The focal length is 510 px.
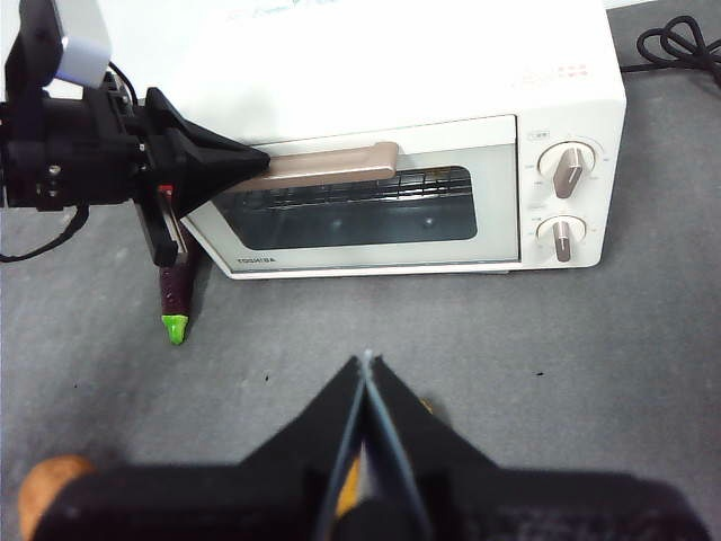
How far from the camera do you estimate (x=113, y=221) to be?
2.229 ft

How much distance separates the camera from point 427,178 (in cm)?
39.4

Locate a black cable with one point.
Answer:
(676,46)

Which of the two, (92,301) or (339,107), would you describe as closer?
(339,107)

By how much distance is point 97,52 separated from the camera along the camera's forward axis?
0.266 m

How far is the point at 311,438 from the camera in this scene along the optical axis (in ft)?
0.284

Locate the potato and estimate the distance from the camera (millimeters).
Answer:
[49, 484], 409 millimeters

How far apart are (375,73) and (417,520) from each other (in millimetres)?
358

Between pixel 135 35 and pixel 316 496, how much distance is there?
0.868 metres

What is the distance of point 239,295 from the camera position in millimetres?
553

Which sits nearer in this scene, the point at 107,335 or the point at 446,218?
the point at 446,218

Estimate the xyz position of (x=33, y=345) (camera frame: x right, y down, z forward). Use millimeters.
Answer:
(-382, 87, 579)

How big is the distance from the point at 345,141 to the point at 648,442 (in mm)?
312

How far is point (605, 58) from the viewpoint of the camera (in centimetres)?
32.8

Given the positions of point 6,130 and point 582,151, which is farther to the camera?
point 582,151

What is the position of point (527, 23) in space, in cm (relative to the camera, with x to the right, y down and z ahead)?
(11.5, -17.9, 37.2)

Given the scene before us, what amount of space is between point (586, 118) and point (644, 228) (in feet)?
0.700

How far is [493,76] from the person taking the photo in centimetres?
34.5

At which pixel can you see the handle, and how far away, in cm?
[332, 166], 35.2 cm

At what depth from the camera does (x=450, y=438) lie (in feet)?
0.290
